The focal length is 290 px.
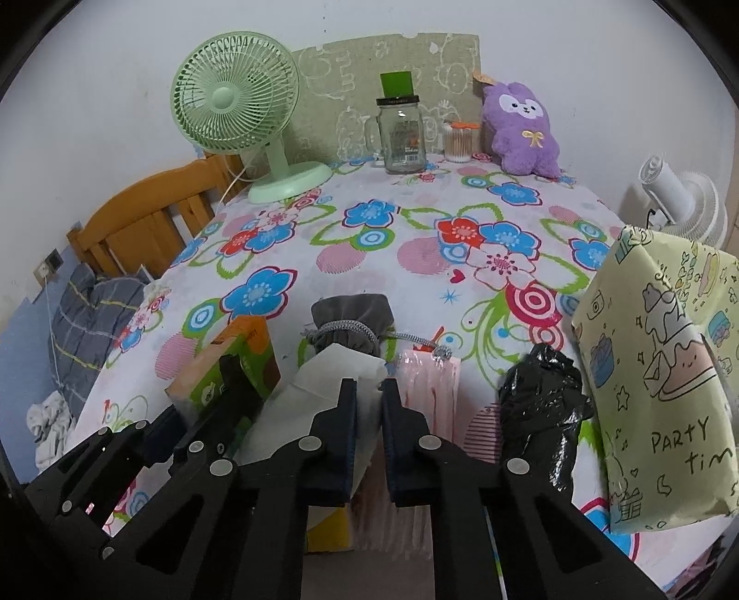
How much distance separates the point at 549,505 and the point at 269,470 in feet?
0.246

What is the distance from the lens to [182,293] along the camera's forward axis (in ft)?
1.018

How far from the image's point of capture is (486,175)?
0.414 m

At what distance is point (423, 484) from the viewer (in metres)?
0.066

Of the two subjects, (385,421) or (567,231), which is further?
(567,231)

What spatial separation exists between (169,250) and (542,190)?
3.248 ft

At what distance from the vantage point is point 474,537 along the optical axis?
1.69 inches

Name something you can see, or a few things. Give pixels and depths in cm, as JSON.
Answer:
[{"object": "pink striped packet", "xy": [430, 383], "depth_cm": 16.8}, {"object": "tissue pack", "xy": [258, 351], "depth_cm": 15.6}, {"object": "grey drawstring pouch", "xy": [352, 315], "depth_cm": 18.4}, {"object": "crumpled black plastic bag", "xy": [541, 402], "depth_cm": 12.5}, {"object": "white cloth bag", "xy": [333, 369], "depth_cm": 14.6}]

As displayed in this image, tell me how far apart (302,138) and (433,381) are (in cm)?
60.3

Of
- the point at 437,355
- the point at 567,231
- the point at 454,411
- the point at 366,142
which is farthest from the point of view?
the point at 366,142

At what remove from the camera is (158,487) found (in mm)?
143

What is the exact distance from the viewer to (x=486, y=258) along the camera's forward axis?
0.846ft

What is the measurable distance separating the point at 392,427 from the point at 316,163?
1.874 ft

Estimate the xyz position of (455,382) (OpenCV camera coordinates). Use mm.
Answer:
(54, 41, 168)

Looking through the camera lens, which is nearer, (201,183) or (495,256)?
(495,256)

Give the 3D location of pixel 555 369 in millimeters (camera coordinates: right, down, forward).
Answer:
(111, 31, 140)

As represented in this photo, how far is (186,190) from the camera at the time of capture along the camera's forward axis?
0.587 meters

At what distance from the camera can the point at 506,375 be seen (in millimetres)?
158
